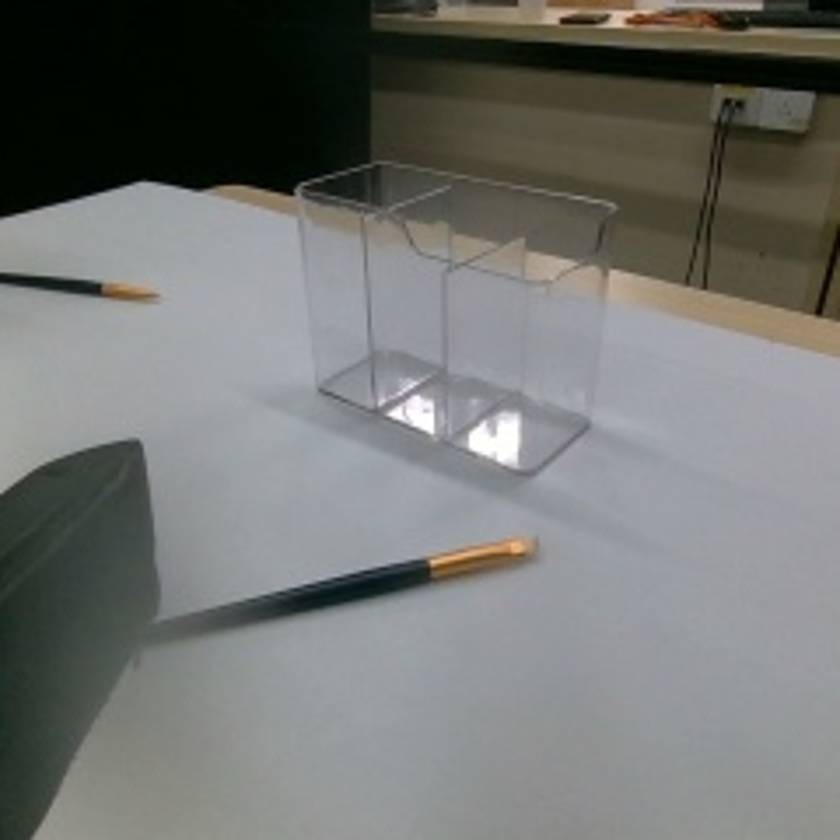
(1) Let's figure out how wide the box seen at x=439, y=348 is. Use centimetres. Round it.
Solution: It measures about 13 cm.
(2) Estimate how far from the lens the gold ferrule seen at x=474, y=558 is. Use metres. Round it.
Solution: Looks like 0.27 m.
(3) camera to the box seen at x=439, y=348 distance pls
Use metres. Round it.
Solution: Roughly 0.31 m.
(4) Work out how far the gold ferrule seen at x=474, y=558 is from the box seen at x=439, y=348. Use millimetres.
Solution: Best guess: 91 mm.
